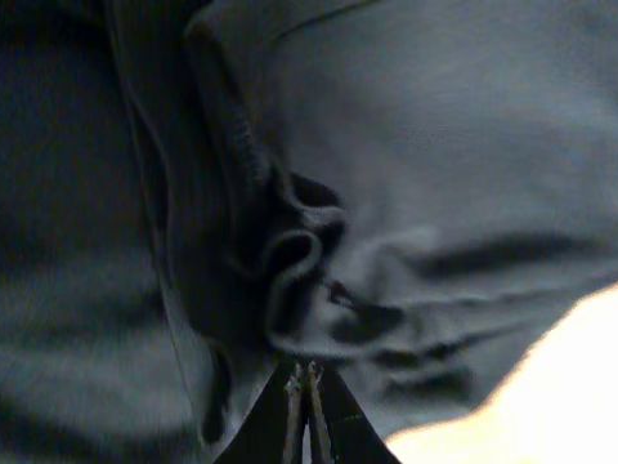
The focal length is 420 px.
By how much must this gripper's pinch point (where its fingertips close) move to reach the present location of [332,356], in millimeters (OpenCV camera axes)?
(9, 6, 41)

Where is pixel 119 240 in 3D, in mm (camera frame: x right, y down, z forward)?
(-50, 2, 109)

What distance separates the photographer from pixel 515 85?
14.4 centimetres

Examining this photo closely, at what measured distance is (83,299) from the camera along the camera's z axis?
110 millimetres

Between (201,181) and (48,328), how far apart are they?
0.182 feet

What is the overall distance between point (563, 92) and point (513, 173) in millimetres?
37

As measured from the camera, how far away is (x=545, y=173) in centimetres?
15.9

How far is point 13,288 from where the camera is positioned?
10.3 centimetres

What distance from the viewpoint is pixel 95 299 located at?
4.36 inches

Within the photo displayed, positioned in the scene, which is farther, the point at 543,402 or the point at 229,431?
the point at 543,402

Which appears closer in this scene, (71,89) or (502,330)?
(71,89)

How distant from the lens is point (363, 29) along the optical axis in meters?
0.116

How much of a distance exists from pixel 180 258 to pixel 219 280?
1.3 centimetres

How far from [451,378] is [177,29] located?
0.484ft

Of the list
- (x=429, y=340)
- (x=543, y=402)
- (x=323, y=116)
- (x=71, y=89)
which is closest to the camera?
(x=71, y=89)

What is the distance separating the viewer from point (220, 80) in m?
0.106

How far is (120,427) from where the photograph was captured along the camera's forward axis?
4.70 inches

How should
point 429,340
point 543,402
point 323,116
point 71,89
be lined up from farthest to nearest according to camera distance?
point 543,402
point 429,340
point 323,116
point 71,89

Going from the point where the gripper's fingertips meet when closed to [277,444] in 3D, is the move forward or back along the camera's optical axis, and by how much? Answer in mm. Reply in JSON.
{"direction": "back", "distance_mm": 37}

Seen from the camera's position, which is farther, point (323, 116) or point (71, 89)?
point (323, 116)

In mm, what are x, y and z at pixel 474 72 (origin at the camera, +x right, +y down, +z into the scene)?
(54, -52, 135)

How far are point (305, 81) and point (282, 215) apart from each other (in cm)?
3.8

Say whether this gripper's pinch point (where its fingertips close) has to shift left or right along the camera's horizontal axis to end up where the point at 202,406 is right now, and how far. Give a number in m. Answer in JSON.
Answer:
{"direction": "left", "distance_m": 0.030}

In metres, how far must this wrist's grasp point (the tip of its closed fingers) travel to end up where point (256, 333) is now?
0.034

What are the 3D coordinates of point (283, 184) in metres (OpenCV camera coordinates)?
(-0.007, -0.013, 0.120)

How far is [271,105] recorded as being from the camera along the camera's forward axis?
0.114 m

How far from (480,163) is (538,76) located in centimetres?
3.8
